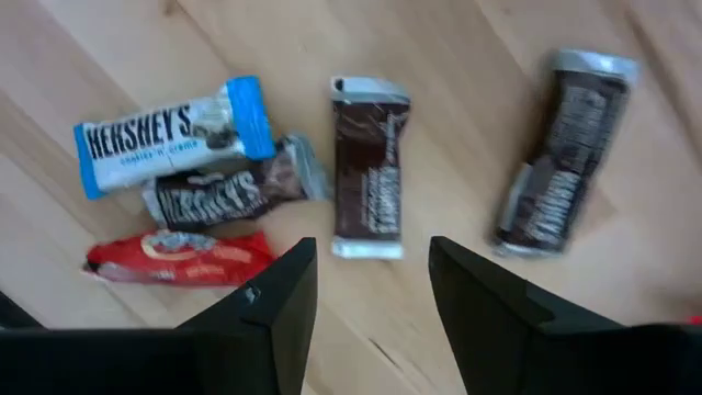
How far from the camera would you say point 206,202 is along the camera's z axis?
149 mm

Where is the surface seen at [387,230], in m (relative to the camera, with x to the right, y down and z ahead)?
(0.017, 0.015, 0.153)

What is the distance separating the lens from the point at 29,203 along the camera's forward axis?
6.90 inches

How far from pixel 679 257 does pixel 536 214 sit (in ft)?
0.237

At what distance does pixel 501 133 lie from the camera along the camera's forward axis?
0.474 ft

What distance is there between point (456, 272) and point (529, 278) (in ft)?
0.319

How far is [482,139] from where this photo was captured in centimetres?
14.6

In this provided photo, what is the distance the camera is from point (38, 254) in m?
0.184

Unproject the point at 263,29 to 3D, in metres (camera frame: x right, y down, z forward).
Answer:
(-0.033, -0.065, 0.140)

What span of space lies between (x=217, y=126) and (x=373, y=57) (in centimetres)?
6.7

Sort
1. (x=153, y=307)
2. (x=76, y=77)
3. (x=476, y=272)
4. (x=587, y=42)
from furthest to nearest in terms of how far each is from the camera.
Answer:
(x=153, y=307) > (x=76, y=77) > (x=587, y=42) > (x=476, y=272)

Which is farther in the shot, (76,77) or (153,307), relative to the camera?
(153,307)

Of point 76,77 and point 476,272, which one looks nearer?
point 476,272

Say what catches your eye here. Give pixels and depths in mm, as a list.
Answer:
- red bar (178, 255): 154 mm
- dark brown bar (370, 181): 147 mm

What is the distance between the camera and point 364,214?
152 millimetres

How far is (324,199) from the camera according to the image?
0.519 feet

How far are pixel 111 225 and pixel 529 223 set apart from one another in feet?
0.634

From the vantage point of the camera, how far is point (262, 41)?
0.141m
